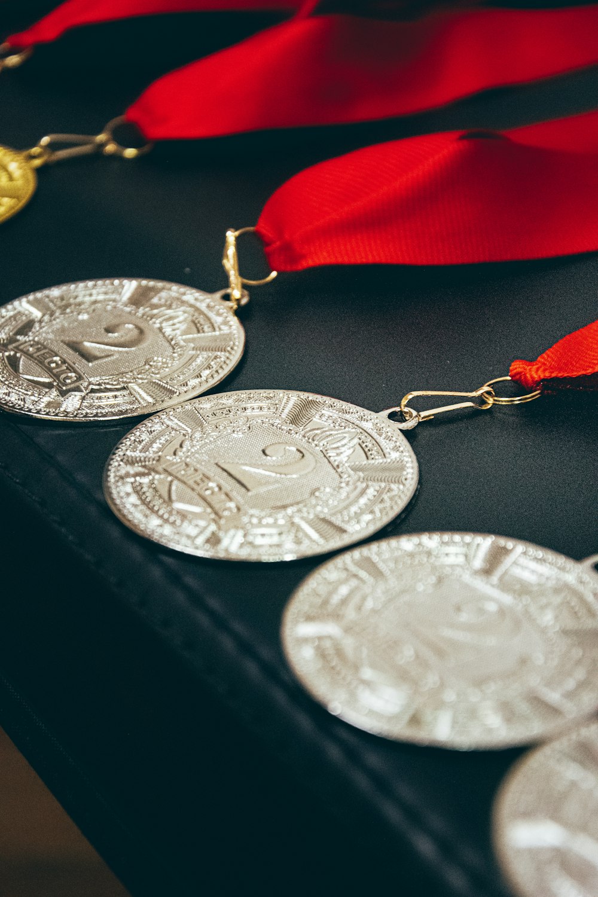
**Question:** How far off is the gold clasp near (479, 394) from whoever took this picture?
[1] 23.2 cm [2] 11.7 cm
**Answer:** [1] 23.2 cm

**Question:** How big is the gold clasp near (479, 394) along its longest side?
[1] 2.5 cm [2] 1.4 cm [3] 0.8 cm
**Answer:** [1] 2.5 cm

